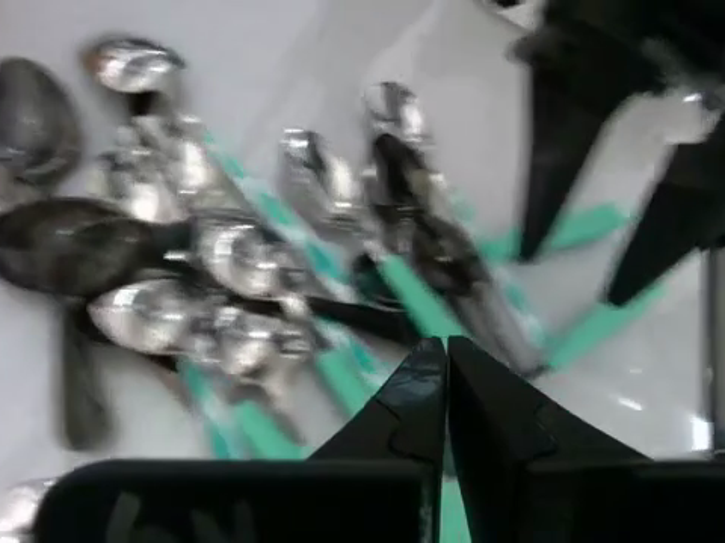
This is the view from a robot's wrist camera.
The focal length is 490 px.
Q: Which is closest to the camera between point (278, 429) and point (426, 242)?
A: point (278, 429)
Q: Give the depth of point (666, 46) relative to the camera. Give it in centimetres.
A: 15.1
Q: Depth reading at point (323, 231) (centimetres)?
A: 24.9
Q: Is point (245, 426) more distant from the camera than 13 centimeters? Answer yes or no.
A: Yes
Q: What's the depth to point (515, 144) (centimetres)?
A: 33.2
